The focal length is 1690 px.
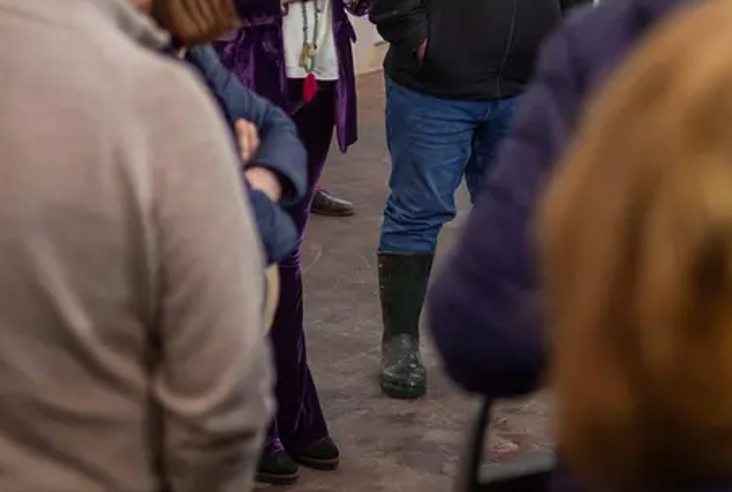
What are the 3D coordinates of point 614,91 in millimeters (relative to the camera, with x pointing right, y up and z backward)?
(158, 98, -1066)

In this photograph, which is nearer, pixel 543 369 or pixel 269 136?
pixel 543 369

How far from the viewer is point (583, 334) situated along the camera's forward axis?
105 cm

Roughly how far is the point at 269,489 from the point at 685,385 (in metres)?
3.21

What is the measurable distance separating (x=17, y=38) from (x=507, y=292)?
0.64 m

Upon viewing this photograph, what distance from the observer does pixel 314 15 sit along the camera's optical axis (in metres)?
4.15

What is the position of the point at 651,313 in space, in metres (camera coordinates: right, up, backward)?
(0.17, -0.04, -1.01)

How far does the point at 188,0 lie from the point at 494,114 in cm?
203

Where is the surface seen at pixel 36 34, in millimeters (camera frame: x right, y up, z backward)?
(-367, 235, -1866)

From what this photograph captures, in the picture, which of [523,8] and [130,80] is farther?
[523,8]

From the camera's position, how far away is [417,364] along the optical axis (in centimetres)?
479

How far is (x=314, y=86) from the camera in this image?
419 centimetres

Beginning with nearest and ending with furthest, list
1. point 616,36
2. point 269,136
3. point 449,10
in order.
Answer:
point 616,36
point 269,136
point 449,10

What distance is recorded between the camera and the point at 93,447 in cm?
198

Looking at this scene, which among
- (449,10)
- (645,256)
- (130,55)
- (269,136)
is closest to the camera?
(645,256)

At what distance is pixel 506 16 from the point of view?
177 inches

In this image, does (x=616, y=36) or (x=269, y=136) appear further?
(x=269, y=136)

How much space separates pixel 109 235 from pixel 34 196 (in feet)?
0.31

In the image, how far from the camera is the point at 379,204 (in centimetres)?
671

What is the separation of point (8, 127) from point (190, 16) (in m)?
0.83

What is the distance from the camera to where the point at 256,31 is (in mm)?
4058

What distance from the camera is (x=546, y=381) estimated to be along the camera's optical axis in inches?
65.6

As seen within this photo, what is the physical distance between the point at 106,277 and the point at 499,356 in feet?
1.62
